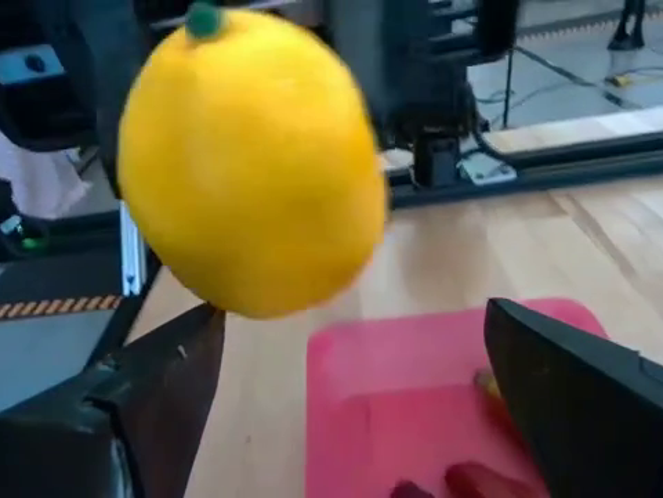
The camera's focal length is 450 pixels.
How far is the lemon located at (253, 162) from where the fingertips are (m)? The lemon located at (253, 162) is 0.050 m away.
